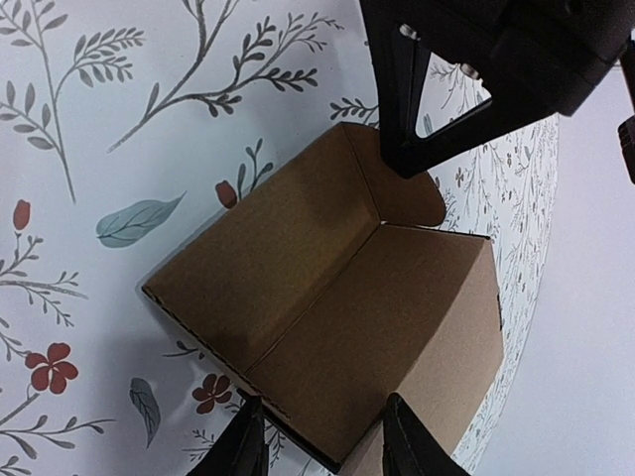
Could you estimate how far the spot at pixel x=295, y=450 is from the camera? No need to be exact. 6 inches
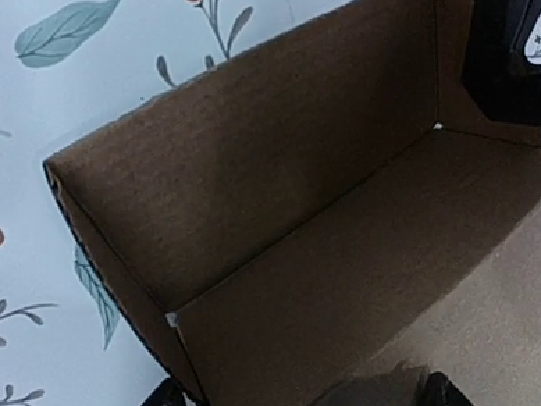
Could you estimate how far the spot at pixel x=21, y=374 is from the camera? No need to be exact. 5 inches
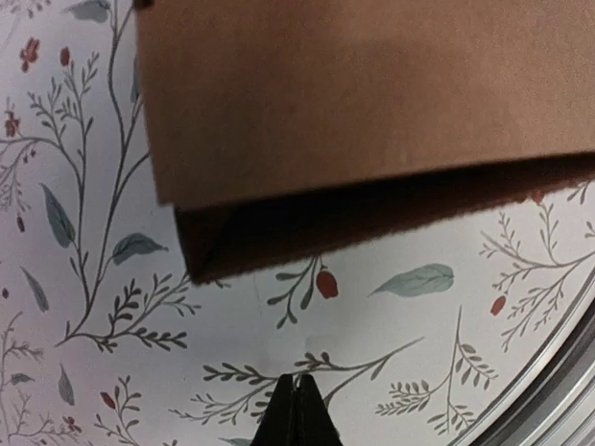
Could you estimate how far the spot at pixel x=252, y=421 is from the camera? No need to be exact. 5 inches
